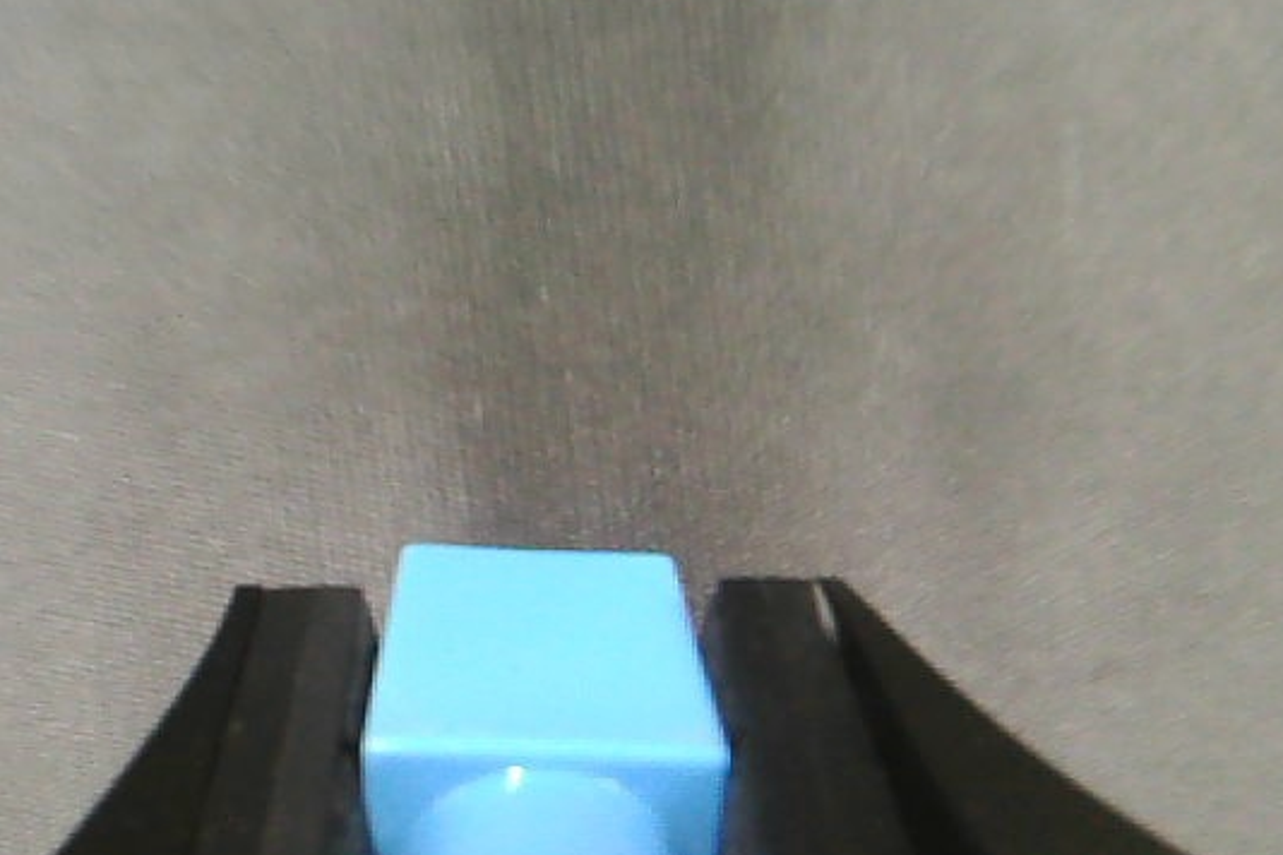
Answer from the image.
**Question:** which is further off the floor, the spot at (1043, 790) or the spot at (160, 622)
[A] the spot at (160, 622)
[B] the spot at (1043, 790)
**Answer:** B

